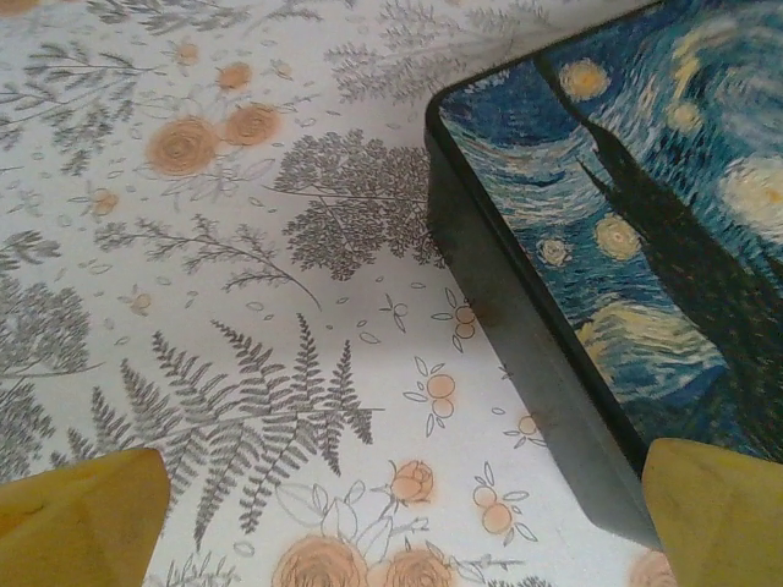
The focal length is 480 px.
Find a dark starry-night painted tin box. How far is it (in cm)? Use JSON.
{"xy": [607, 184], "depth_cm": 15.9}
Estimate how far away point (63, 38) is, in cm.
30.5
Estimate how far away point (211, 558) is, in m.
0.20
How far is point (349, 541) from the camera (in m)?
0.20
